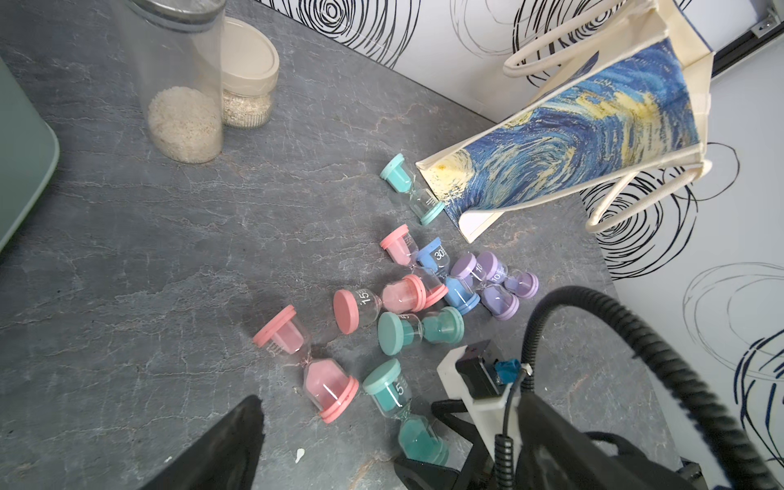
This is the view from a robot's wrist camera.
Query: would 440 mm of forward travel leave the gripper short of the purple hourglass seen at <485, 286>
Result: no
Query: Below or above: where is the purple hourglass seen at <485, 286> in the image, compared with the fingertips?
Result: above
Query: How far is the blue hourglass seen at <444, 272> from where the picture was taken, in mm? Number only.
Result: 397
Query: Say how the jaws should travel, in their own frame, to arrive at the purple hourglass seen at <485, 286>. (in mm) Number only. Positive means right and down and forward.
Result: [145, 149, 284]
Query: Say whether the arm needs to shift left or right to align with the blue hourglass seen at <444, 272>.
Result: right
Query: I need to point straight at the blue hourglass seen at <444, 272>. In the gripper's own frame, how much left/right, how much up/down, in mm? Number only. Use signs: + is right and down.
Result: [80, 121]
